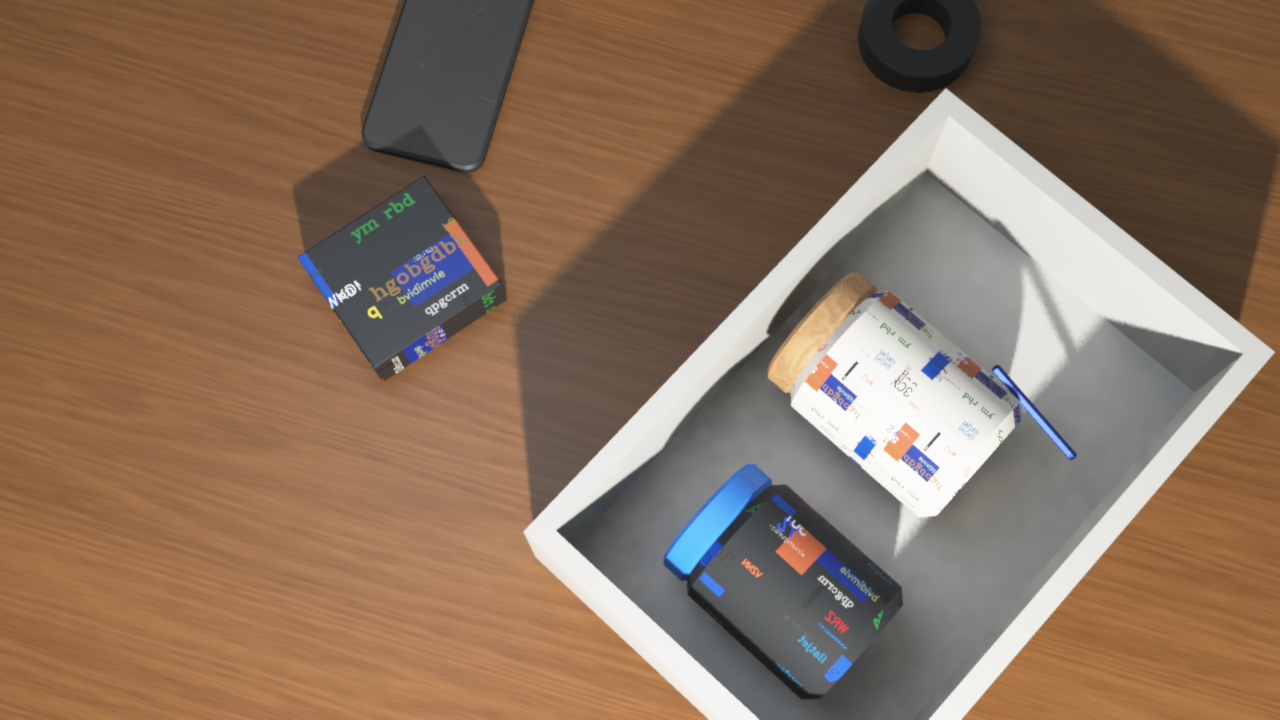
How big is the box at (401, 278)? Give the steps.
True size ≈ 7.7 cm
Edges: (340, 319), (466, 235)
Apparent size = √((466 − 340)² + (319 − 235)²) = 151 px
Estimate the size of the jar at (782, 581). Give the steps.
True size ≈ 9.8 cm
Edges: (700, 508), (862, 652)
Apparent size = √((862 − 700)² + (652 − 508)²) = 217 px
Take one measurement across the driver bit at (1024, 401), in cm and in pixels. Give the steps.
True size ≈ 6.2 cm
Edges: (994, 366), (1074, 458)
Apparent size = √((1074 − 994)² + (458 − 366)²) = 122 px
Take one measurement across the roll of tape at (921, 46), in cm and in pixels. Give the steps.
True size ≈ 6.2 cm
Edges: (859, 46), (976, 46)
Apparent size = 976 − 859 = 117 px
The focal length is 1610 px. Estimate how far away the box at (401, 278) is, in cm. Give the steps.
Distance = focal length × true size / apparent size = 1610 × 7.7 / 151 = 82.1 cm
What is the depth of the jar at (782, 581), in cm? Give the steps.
Distance = focal length × true size / apparent size = 1610 × 9.8 / 217 = 72.7 cm
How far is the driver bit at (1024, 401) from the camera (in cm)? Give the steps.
Distance = focal length × true size / apparent size = 1610 × 6.2 / 122 = 81.8 cm
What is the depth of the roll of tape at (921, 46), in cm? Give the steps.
Distance = focal length × true size / apparent size = 1610 × 6.2 / 117 = 85.3 cm
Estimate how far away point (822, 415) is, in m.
0.772
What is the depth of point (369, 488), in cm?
81.9
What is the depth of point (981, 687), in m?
0.714
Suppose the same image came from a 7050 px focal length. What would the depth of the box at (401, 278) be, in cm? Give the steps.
Distance = focal length × true size / apparent size = 7050 × 7.7 / 151 = 359.5 cm
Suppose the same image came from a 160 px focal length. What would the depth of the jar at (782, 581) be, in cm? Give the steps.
Distance = focal length × true size / apparent size = 160 × 9.8 / 217 = 7.2 cm
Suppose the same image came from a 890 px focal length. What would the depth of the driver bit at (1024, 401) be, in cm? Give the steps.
Distance = focal length × true size / apparent size = 890 × 6.2 / 122 = 45.2 cm
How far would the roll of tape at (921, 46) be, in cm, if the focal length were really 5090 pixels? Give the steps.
Distance = focal length × true size / apparent size = 5090 × 6.2 / 117 = 269.7 cm
